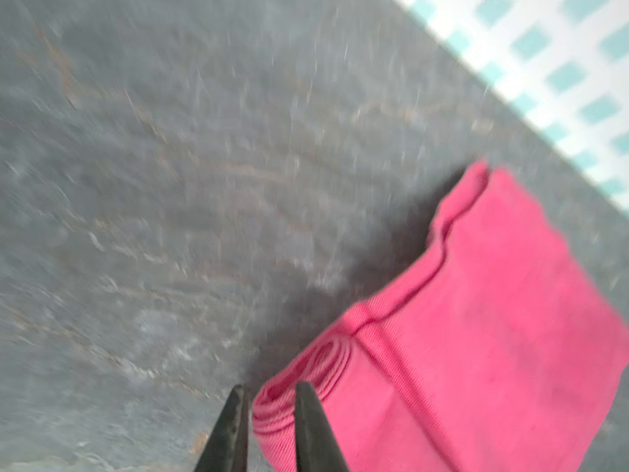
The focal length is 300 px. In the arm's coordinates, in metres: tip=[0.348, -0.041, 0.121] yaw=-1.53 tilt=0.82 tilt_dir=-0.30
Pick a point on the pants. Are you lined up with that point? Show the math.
Pants: at (487, 345)
Where the gripper would land if it went straight down: (215, 367)
Offset right in the picture ≈ 0.210 m
Offset up in the picture ≈ 0.008 m
Picture right, in the arm's axes = (cos(yaw), sin(yaw)) = (cos(-1.53), sin(-1.53)) = (0.041, -0.999)
Picture up, in the arm's axes = (-sin(yaw), cos(yaw)) = (0.999, 0.041)
Move = offset right * picture right + offset up * picture up = 0.210 * (0.041, -0.999) + 0.008 * (0.999, 0.041) = (0.017, -0.209) m
Goal = tip + move = (0.348, -0.041) + (0.017, -0.209) = (0.365, -0.250) m
Distance to move = sqrt(0.017^2 + (-0.209)^2) = 0.210 m
Lined up (within 0.02 m)? 0.210 >= 0.02, so no
